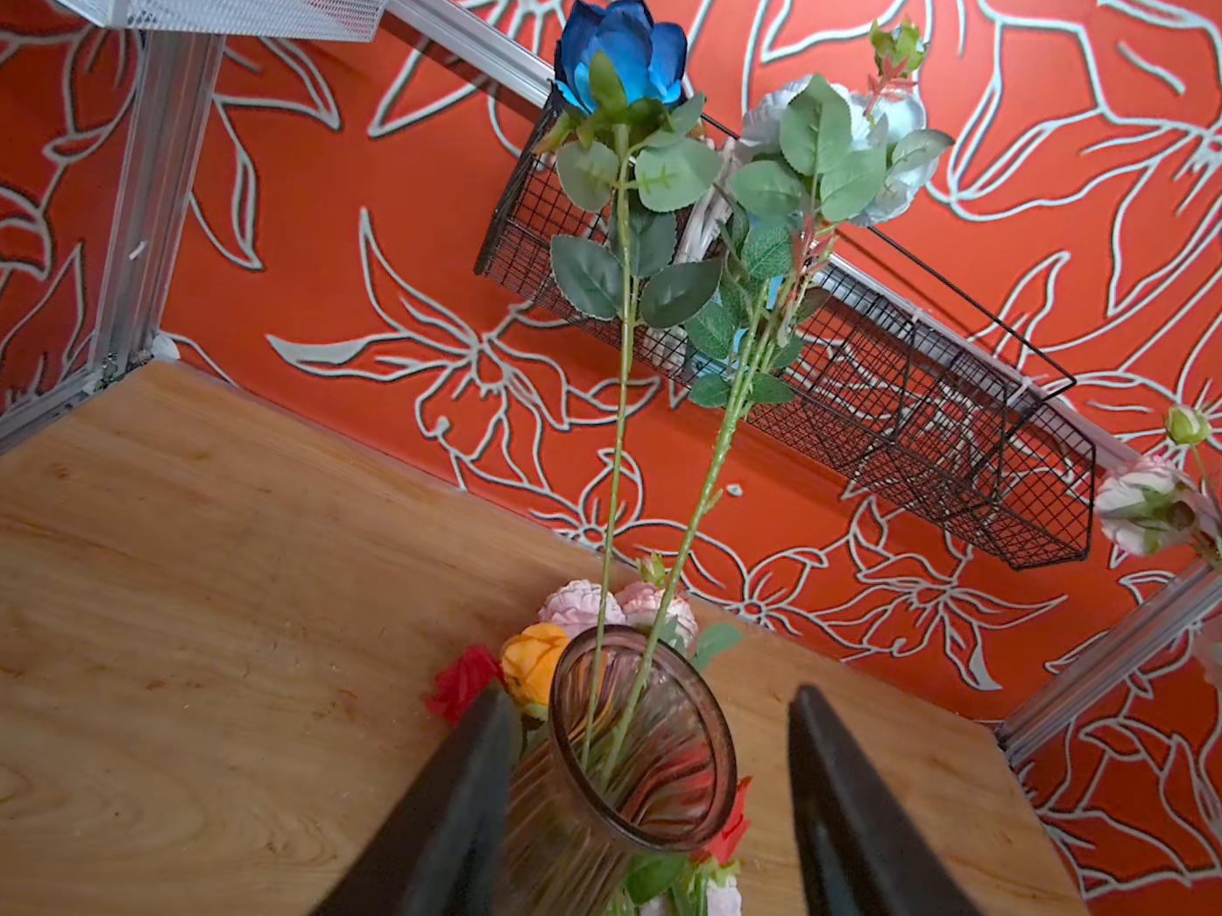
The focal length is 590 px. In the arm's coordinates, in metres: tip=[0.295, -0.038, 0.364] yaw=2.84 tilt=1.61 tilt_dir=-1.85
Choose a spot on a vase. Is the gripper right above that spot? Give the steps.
Vase: at (580, 807)
Going straight down, the gripper lands: below the image
Gap right in the image ≈ 0.058 m
Gap up in the image ≈ 0.085 m
Image right, in the arm's axes = (cos(yaw), sin(yaw)) = (cos(2.84), sin(2.84)) = (-0.955, 0.297)
Image up, in the arm's axes = (-sin(yaw), cos(yaw)) = (-0.297, -0.955)
Move = gap right × image right + gap up × image up = 0.058 × (-0.955, 0.297) + 0.085 × (-0.297, -0.955) = (-0.081, -0.064) m
Goal = tip + move = (0.295, -0.038) + (-0.081, -0.064) = (0.214, -0.102) m
Distance to move = √((-0.081)² + (-0.064)²) = 0.103 m
Lined up (within 0.02 m)? 0.103 ≥ 0.02, so no
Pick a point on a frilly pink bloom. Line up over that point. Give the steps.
Frilly pink bloom: at (574, 603)
Going straight down, the gripper lands: below the image
Gap right in the image ≈ 0.096 m
Gap up in the image ≈ 0.330 m
Image right, in the arm's axes = (cos(yaw), sin(yaw)) = (cos(2.84), sin(2.84)) = (-0.955, 0.297)
Image up, in the arm's axes = (-sin(yaw), cos(yaw)) = (-0.297, -0.955)
Move = gap right × image right + gap up × image up = 0.096 × (-0.955, 0.297) + 0.330 × (-0.297, -0.955) = (-0.190, -0.287) m
Goal = tip + move = (0.295, -0.038) + (-0.190, -0.287) = (0.105, -0.325) m
Distance to move = √((-0.190)² + (-0.287)²) = 0.344 m
Lined up before moving (within 0.02 m)? 0.344 ≥ 0.02, so no
